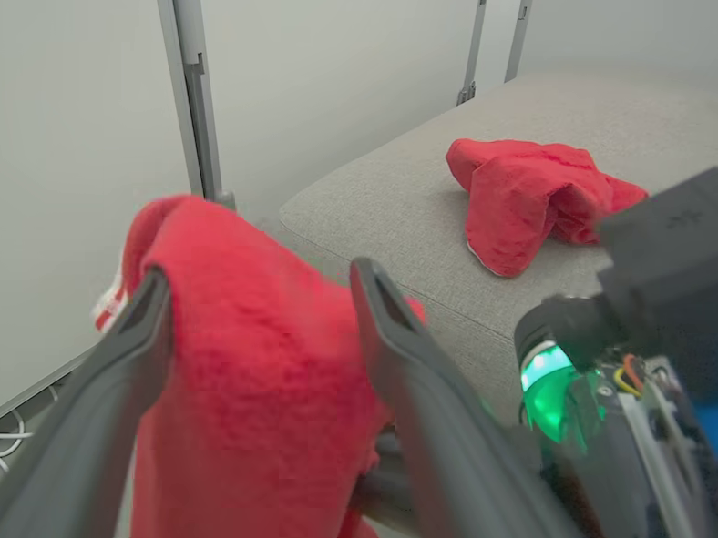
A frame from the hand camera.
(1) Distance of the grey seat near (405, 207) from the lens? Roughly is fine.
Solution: 57 centimeters
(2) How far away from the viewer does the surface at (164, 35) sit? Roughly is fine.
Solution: 62 centimeters
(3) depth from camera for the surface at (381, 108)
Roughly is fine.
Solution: 120 centimeters
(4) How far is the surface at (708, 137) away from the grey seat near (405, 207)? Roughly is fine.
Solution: 57 centimeters
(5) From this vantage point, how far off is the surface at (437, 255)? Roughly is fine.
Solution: 51 centimeters
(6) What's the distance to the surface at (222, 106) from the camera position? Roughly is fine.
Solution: 77 centimeters
